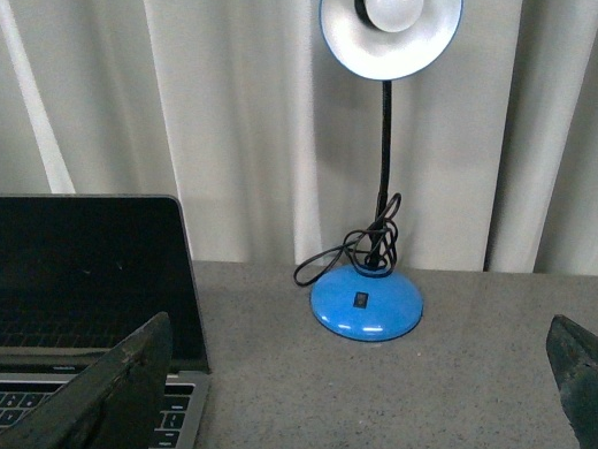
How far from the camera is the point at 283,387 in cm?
45.9

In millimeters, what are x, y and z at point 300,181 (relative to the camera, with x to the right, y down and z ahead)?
(2, -54, 573)

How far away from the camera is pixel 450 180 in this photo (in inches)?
22.01

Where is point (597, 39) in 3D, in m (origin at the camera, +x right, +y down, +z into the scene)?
(0.326, -0.202, 0.484)

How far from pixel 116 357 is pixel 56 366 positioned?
454 millimetres

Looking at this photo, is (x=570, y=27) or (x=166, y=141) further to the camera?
(x=166, y=141)

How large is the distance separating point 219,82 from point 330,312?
29.5cm

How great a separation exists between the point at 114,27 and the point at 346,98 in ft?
0.933

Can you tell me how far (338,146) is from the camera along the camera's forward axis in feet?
1.834

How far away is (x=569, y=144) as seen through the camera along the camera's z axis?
1.806ft

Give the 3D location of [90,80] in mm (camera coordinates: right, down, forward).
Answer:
(-247, -171, 546)

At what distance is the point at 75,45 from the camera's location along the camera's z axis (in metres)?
0.522

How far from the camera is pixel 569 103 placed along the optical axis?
0.490m

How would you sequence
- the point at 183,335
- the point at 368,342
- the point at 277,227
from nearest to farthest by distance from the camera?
1. the point at 183,335
2. the point at 368,342
3. the point at 277,227

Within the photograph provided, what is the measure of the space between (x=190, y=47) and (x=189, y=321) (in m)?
0.295

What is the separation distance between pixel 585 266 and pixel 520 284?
10.1 cm

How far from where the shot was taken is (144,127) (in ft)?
1.976

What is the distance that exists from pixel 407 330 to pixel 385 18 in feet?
1.081

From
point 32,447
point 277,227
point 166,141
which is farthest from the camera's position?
point 277,227

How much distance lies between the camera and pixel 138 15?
0.520 m

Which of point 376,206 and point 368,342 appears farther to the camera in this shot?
point 376,206

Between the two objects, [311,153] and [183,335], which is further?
[311,153]

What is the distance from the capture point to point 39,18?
49.4 cm
